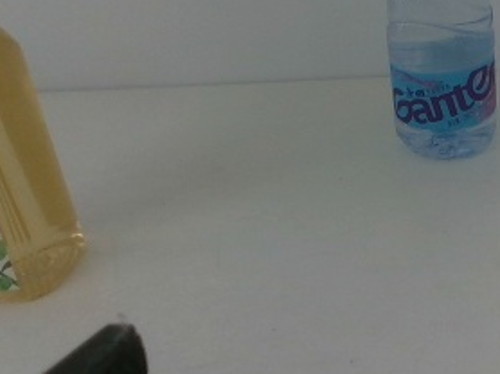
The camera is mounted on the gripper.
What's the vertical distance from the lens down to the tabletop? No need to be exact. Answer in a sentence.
The lens's height over the tabletop is 10 in.

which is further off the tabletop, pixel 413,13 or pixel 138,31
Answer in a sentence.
Of pixel 413,13 and pixel 138,31, pixel 413,13 is higher.

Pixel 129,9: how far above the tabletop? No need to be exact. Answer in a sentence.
Measured up from the tabletop, pixel 129,9 is at 2 in.

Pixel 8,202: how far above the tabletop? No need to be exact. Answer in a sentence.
Relative to the tabletop, the height of pixel 8,202 is 2 in.

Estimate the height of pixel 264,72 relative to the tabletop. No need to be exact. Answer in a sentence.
Measured up from the tabletop, pixel 264,72 is at 0 in.

